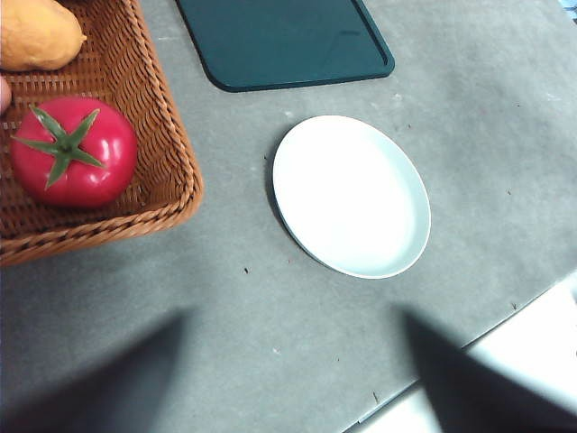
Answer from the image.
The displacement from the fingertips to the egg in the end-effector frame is 21.3 centimeters left, 5.3 centimeters up and 20.8 centimeters forward.
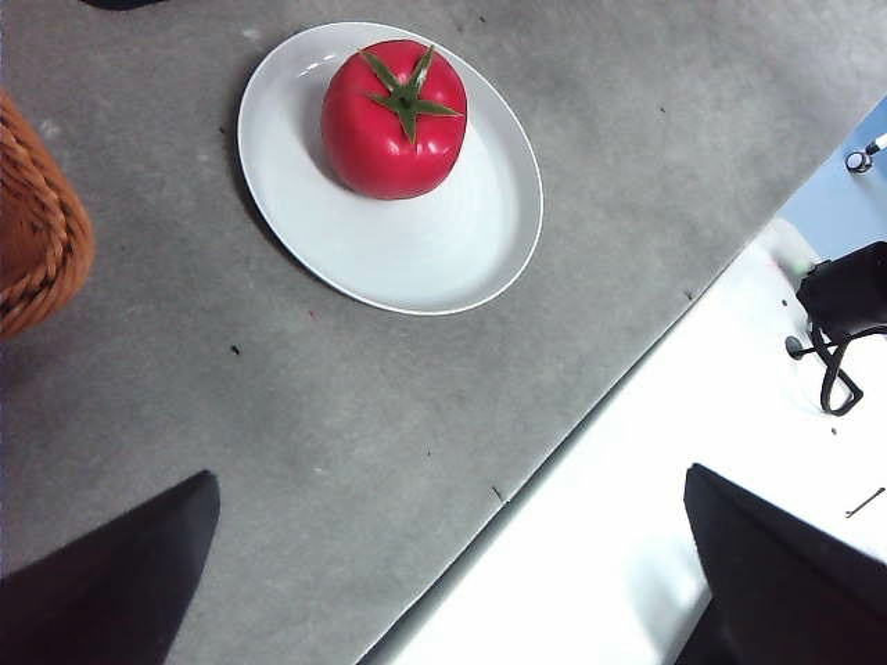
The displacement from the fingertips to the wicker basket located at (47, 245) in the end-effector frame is 14.9 centimeters left, 2.0 centimeters up and 12.2 centimeters forward.
